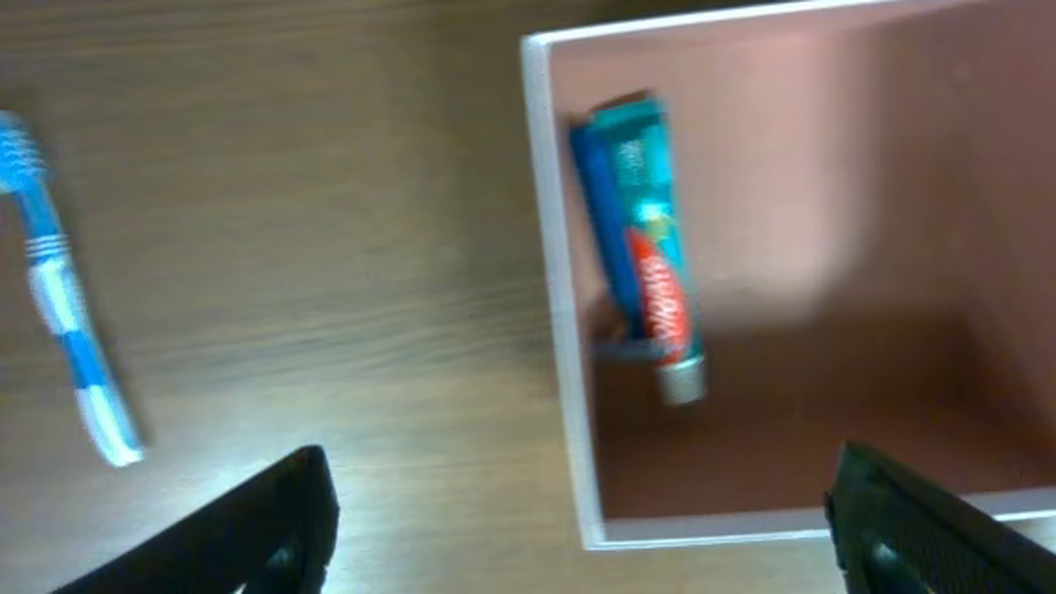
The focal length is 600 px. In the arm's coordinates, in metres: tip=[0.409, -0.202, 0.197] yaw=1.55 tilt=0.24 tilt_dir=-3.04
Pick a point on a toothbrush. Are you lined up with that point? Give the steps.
Toothbrush: pixel (55, 288)
Going straight down, the gripper lands at: (601, 246)
Error right in the image: about -0.281 m
Error up in the image: about -0.025 m
Image right, in the arm's axes = (cos(yaw), sin(yaw)) = (cos(1.55), sin(1.55)) = (0.021, 1.000)
Image up, in the arm's axes = (-sin(yaw), cos(yaw)) = (-1.000, 0.021)
Move = error right * image right + error up * image up = -0.281 * (0.021, 1.000) + (-0.025) * (-1.000, 0.021) = (0.019, -0.282) m
Target = tip + move = (0.409, -0.202) + (0.019, -0.282) = (0.428, -0.484) m
Length of the move = sqrt(0.019^2 + (-0.282)^2) = 0.283 m
Lined up (within 0.02 m)? 0.283 >= 0.02, so no
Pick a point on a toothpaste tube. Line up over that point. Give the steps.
Toothpaste tube: pixel (629, 123)
Going straight down, the gripper lands at: (601, 246)
Error right in the image: about 0.013 m
Error up in the image: about 0.058 m
Image right, in the arm's axes = (cos(yaw), sin(yaw)) = (cos(1.55), sin(1.55)) = (0.021, 1.000)
Image up, in the arm's axes = (-sin(yaw), cos(yaw)) = (-1.000, 0.021)
Move = error right * image right + error up * image up = 0.013 * (0.021, 1.000) + 0.058 * (-1.000, 0.021) = (-0.058, 0.014) m
Target = tip + move = (0.409, -0.202) + (-0.058, 0.014) = (0.351, -0.188) m
Length of the move = sqrt((-0.058)^2 + 0.014^2) = 0.060 m
Lined up already (within 0.02 m)? 0.060 >= 0.02, so no
